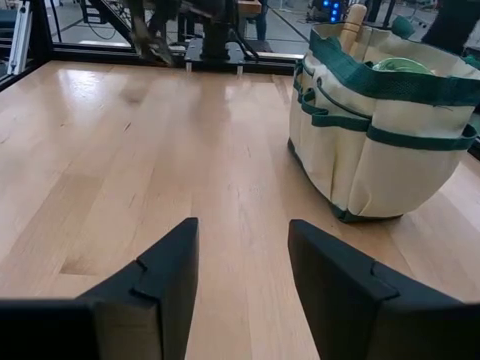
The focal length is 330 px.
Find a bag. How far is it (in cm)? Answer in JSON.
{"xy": [382, 133], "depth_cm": 24.5}
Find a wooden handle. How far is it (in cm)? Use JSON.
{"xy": [349, 35], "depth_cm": 32.5}
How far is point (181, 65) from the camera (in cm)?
69.0
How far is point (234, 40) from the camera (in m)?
0.693
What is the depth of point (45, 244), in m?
0.267
